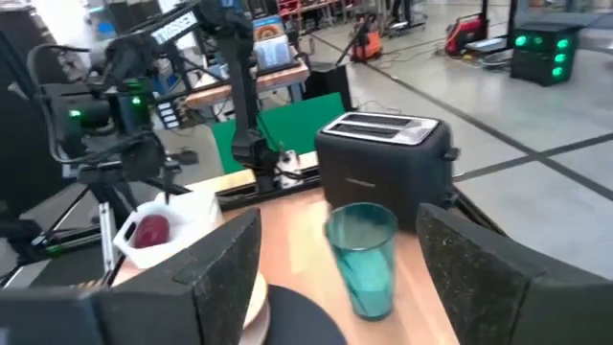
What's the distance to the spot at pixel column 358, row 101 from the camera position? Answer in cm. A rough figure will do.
Approximately 355 cm
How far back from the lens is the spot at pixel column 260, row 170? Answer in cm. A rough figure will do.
Approximately 75 cm
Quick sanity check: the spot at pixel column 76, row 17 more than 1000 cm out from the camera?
No
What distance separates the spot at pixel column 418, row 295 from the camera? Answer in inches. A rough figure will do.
Approximately 18 in
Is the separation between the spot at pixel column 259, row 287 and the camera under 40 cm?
No
